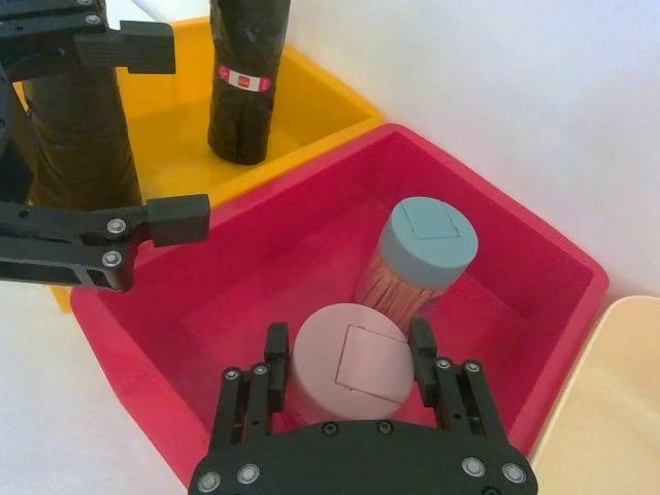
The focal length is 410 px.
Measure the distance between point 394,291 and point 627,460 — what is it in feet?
0.565

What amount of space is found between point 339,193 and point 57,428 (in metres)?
0.201

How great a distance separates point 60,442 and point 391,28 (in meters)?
0.311

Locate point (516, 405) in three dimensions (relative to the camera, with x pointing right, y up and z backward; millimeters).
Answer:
(85, -73, -185)

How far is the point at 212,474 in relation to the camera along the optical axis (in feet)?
0.296

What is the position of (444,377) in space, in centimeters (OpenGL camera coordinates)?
(3.7, -4.3, -13.4)

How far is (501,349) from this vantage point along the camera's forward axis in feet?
0.847

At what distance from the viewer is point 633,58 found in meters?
0.211

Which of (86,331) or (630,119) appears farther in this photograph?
(630,119)

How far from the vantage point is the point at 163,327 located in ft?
0.709

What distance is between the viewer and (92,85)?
17.1 cm

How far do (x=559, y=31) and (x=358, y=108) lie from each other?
13.3 cm

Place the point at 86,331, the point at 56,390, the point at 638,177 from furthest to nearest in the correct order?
the point at 638,177, the point at 56,390, the point at 86,331

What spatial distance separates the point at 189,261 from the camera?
0.646 ft

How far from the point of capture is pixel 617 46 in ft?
0.702

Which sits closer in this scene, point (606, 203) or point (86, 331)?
point (86, 331)

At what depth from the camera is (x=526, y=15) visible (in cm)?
23.2

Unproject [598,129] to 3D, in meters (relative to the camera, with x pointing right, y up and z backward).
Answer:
(0.156, 0.069, -0.235)

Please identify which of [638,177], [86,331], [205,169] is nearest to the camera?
[86,331]

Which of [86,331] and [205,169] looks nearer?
[86,331]

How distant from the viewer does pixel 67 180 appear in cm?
20.1

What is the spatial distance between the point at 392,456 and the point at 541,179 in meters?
0.231

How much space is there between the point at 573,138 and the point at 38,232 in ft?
0.892
